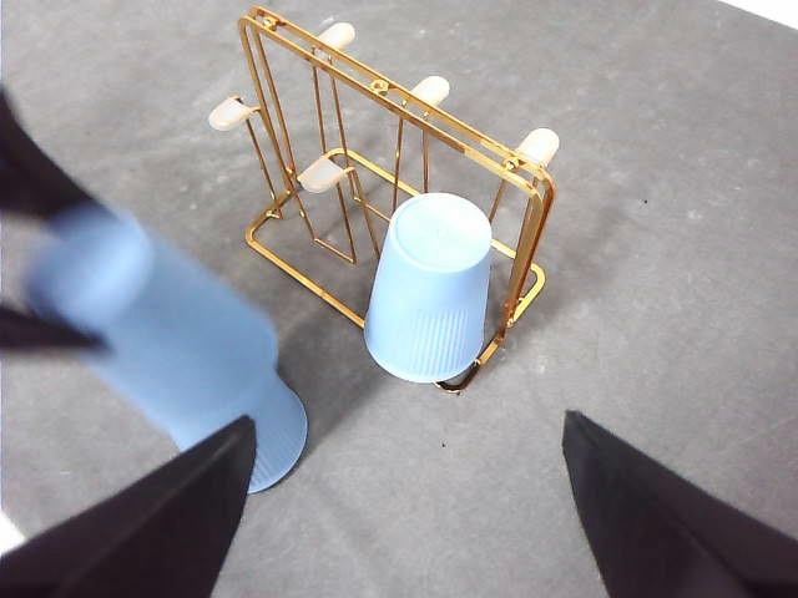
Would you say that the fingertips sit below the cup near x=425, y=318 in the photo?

Yes.

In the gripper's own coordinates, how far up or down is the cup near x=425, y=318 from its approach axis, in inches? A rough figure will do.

The TCP, moving up or down in the gripper frame to center on the cup near x=425, y=318, needs to go 2 inches down.

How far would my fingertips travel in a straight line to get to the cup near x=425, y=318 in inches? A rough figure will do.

Measured from the fingertips, the cup near x=425, y=318 is 7 inches away.

